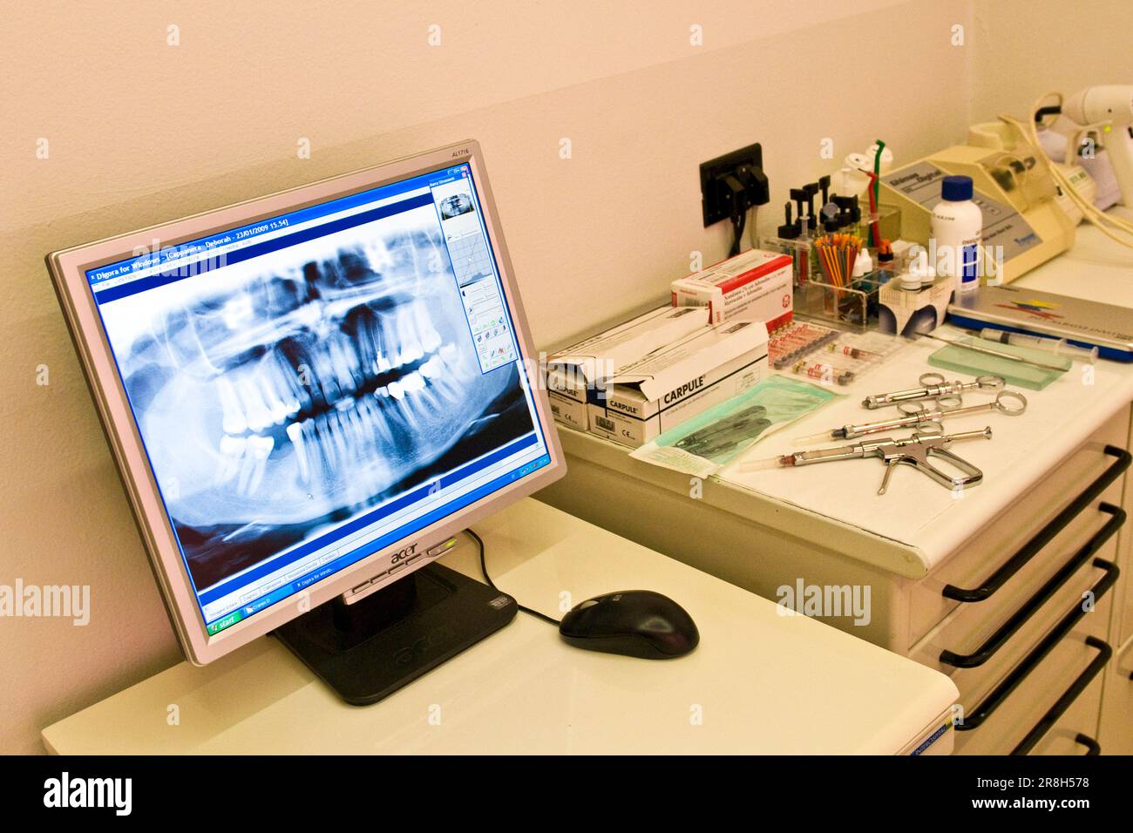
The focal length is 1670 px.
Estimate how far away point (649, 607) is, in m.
1.322
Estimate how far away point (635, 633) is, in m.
1.313
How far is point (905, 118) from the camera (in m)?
2.053
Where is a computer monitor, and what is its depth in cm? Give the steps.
Pixel: (320, 409)
Edge pixels: (293, 192), (356, 700)
Apparent size = √((356 − 293)² + (700 − 192)²) = 512 px
True size ≈ 39.5 cm
Depth = focal length × true size / apparent size = 1670 × 39.5 / 512 = 128.8 cm
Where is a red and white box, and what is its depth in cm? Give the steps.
Pixel: (741, 289)
Edge pixels: (672, 293), (791, 287)
Apparent size = √((791 − 672)² + (293 − 287)²) = 119 px
True size ≈ 11.7 cm
Depth = focal length × true size / apparent size = 1670 × 11.7 / 119 = 164.2 cm
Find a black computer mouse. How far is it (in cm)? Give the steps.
Pixel: (631, 626)
Edge pixels: (559, 622), (699, 632)
Apparent size = √((699 − 559)² + (632 − 622)²) = 140 px
True size ≈ 11.1 cm
Depth = focal length × true size / apparent size = 1670 × 11.1 / 140 = 132.4 cm
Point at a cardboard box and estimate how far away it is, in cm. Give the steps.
Pixel: (680, 382)
Edge pixels: (592, 428), (766, 336)
Apparent size = √((766 − 592)² + (428 − 336)²) = 197 px
True size ≈ 17.8 cm
Depth = focal length × true size / apparent size = 1670 × 17.8 / 197 = 150.9 cm
